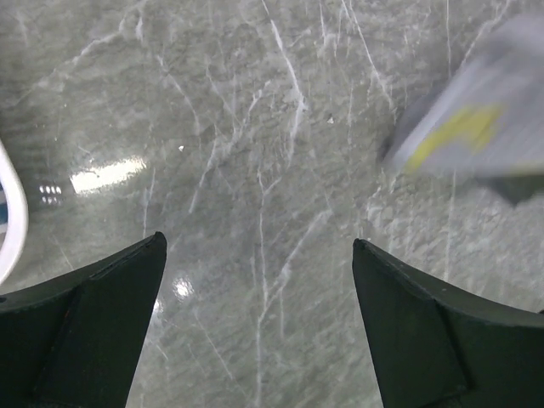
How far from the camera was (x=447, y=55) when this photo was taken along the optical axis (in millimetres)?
455

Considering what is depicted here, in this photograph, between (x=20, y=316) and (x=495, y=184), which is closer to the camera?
(x=20, y=316)

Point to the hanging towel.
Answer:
(476, 127)

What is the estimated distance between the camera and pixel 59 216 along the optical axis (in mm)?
306

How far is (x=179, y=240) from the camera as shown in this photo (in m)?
0.346

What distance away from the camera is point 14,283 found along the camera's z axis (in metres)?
0.298

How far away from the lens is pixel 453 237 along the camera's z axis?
483 mm

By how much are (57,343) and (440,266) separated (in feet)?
1.648

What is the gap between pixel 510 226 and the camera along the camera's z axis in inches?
20.69

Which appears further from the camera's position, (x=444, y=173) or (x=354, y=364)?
(x=444, y=173)

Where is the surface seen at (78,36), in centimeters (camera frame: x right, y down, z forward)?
(-17.6, -15.6, 30.1)

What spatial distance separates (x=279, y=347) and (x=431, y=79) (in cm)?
40.3

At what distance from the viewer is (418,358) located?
8.7cm

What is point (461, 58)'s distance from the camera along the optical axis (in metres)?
0.464

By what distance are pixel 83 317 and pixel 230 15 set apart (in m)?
0.348

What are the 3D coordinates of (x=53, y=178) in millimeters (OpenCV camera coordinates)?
(-199, -26, 302)

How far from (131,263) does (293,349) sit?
1.109 ft

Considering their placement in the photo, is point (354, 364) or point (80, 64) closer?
point (80, 64)
